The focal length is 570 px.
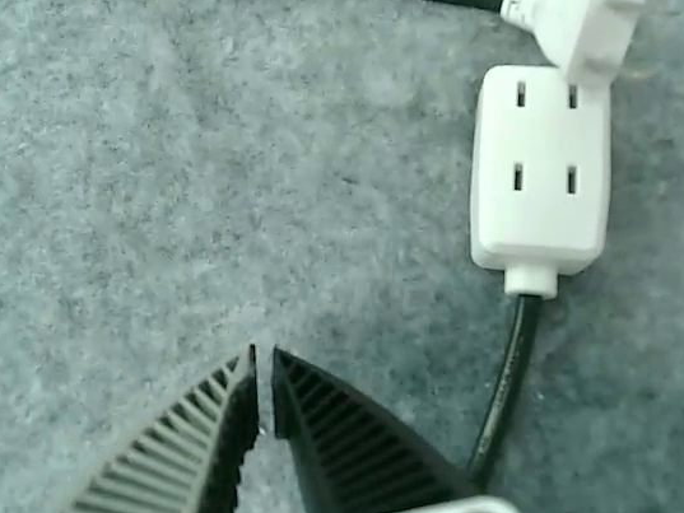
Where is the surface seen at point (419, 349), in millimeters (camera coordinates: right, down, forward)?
(20, 24, 149)

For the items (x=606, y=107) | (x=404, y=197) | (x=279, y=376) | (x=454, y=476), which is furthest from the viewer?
(x=404, y=197)

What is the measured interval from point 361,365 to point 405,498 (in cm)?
6.6

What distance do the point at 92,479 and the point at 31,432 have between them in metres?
0.09

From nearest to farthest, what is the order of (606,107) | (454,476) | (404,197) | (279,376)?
(454,476) → (279,376) → (606,107) → (404,197)

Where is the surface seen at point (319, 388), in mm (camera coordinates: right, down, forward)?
(-5, 26, 113)

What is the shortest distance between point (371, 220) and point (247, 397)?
65 millimetres

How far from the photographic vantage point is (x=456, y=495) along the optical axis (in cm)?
8.4

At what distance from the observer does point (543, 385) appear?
0.14 metres

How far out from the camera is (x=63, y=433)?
0.511ft

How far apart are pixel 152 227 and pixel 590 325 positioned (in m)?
0.12

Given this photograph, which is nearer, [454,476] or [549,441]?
[454,476]

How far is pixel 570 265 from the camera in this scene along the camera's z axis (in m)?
0.14

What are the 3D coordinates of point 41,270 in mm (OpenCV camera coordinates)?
(-90, 4, 170)

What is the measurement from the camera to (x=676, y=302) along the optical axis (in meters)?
0.14

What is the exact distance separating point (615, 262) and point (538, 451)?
0.05m

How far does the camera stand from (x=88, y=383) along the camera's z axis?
15.8 cm

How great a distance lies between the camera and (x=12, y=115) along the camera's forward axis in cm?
18.7

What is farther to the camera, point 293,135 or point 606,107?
point 293,135

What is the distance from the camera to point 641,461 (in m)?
0.14

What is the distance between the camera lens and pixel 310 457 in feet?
0.31

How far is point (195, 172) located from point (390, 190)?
0.06 metres

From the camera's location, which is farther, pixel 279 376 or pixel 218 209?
pixel 218 209
